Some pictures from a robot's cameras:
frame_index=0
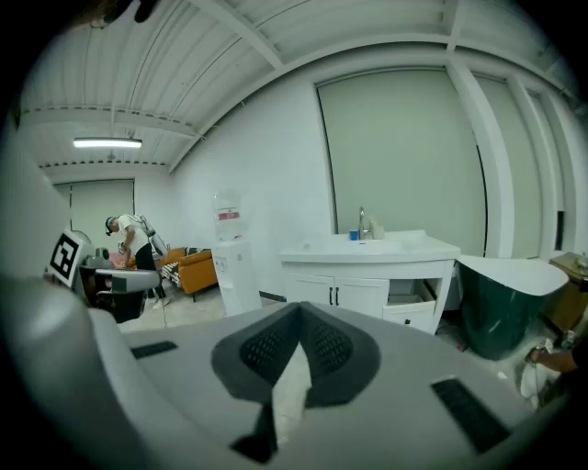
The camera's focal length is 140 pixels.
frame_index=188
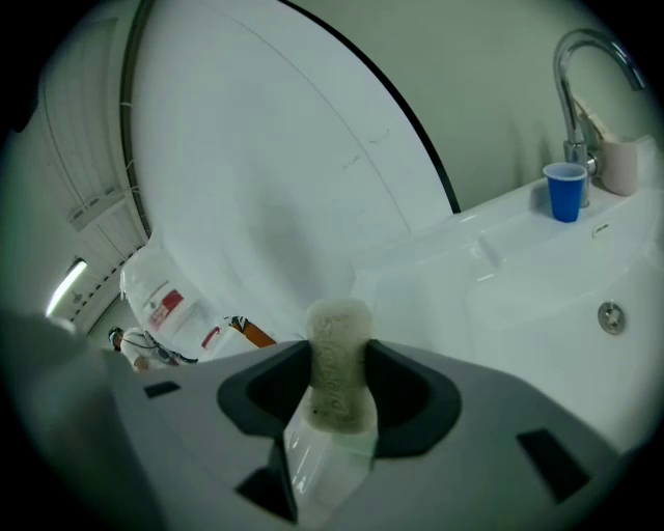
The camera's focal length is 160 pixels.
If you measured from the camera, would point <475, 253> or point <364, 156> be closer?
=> Point <475, 253>
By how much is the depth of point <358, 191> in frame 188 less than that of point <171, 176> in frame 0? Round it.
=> 2.2 meters
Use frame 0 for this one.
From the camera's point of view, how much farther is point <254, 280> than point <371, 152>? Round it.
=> 0.3 meters
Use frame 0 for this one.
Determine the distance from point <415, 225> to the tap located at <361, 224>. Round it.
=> 0.5 meters
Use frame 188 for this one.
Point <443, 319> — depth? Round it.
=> 0.2 meters
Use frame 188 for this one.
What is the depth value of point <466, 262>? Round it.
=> 0.2 meters
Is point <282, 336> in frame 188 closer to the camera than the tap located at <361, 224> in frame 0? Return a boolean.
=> False
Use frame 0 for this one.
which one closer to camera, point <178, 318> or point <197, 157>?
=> Point <178, 318>
